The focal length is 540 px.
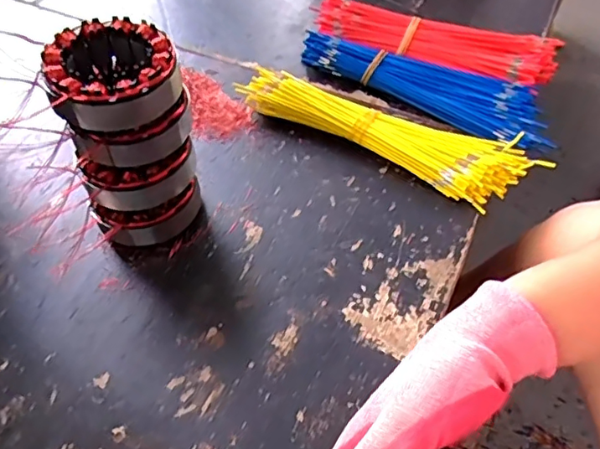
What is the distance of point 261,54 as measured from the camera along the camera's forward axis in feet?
2.010

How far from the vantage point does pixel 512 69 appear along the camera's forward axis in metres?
0.543

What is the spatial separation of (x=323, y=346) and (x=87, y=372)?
0.544 feet

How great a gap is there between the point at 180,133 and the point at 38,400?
0.207 metres

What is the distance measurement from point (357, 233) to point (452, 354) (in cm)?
20.4

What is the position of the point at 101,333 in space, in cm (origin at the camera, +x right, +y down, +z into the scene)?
(-14.6, 8.0, 39.9)

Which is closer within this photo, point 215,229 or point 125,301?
point 125,301

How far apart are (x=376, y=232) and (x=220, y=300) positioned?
0.455 feet

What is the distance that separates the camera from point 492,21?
2.184 ft

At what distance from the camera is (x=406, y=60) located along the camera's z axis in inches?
21.79

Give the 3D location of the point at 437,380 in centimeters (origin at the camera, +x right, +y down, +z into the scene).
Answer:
(6.2, 7.0, 24.4)

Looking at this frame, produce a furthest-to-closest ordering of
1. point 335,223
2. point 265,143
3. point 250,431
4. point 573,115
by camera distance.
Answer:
point 573,115
point 265,143
point 335,223
point 250,431

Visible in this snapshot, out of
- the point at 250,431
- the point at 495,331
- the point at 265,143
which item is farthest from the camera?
the point at 265,143

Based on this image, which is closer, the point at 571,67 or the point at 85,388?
the point at 85,388

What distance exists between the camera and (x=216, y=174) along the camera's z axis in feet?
1.628

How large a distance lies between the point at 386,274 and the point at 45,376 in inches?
10.13

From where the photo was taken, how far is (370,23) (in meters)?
0.590

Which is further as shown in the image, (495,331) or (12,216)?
(12,216)

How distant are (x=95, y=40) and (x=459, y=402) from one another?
32.7 centimetres

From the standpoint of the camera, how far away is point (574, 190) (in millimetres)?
1212

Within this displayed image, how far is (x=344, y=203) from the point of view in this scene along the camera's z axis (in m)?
0.467

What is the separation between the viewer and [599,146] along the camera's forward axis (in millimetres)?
1263

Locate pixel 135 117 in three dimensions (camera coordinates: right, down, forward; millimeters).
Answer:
(-109, -70, 358)
